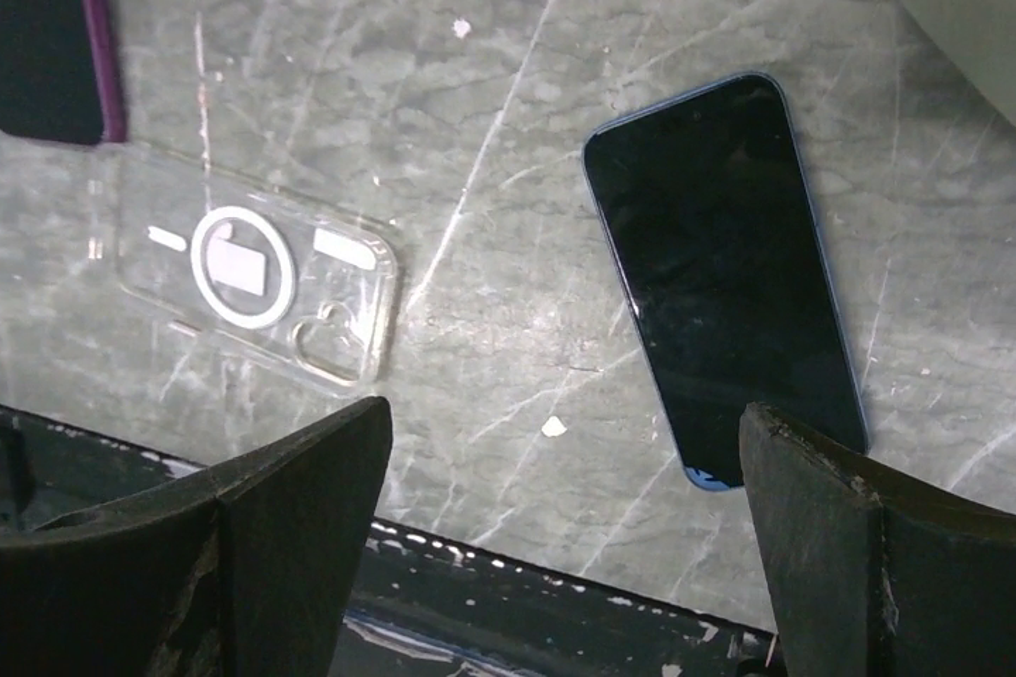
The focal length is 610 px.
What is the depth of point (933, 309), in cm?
21.3
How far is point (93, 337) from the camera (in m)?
0.315
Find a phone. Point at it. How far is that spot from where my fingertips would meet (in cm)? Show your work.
Where the fingertips would meet: at (564, 412), depth ≈ 14.9 cm
Phone: at (694, 179), depth ≈ 21.1 cm
Ahead = object depth - fingertip depth = 21.1 - 14.9 = 6.2 cm
Right of the fingertips ≈ 4.3 cm
Down from the fingertips ≈ -7.3 cm
Distance = √(ahead² + right² + down²) = √(6.2² + 4.3² + (-7.3)²) = 10.5 cm
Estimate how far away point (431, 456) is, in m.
0.283
